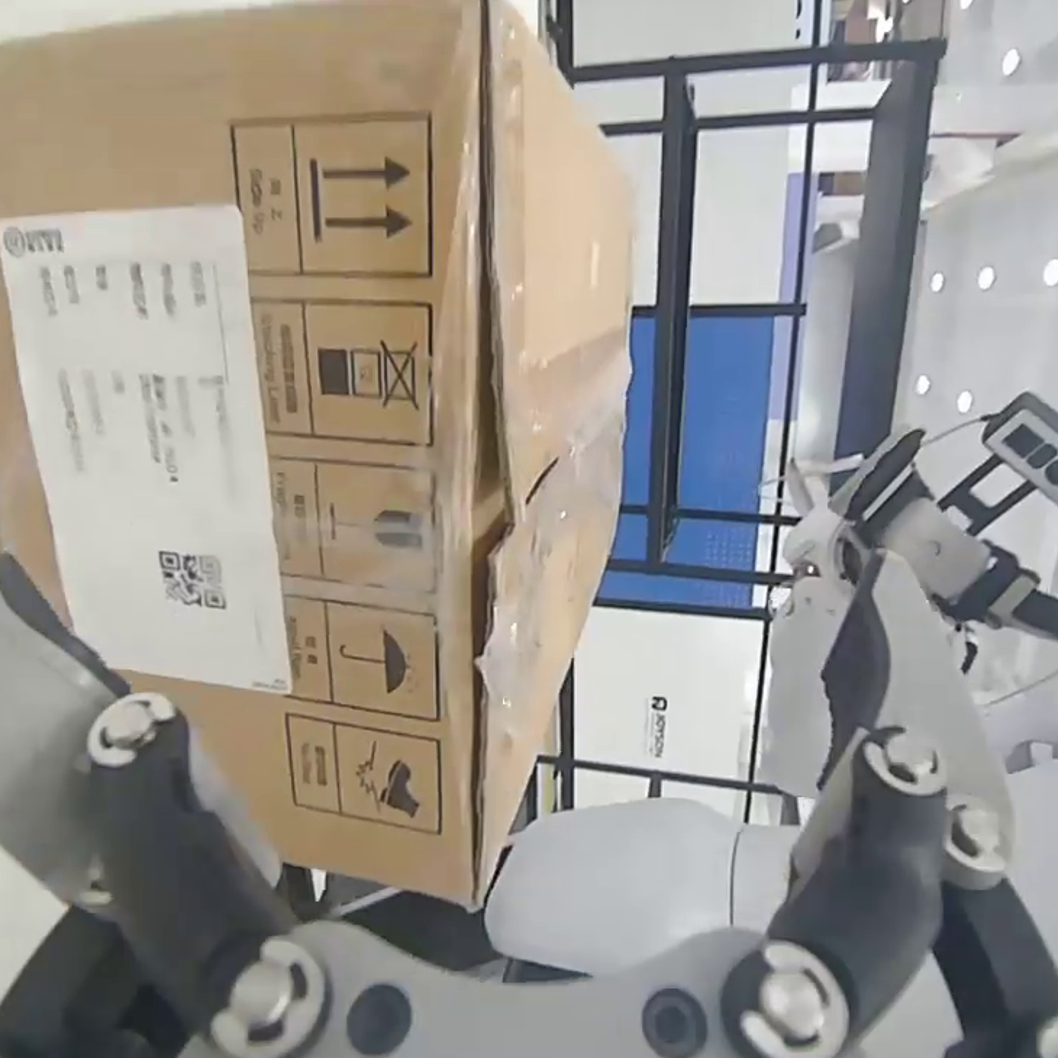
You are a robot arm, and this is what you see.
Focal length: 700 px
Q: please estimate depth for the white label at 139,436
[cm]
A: 19
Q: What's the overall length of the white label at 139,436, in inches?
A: 5
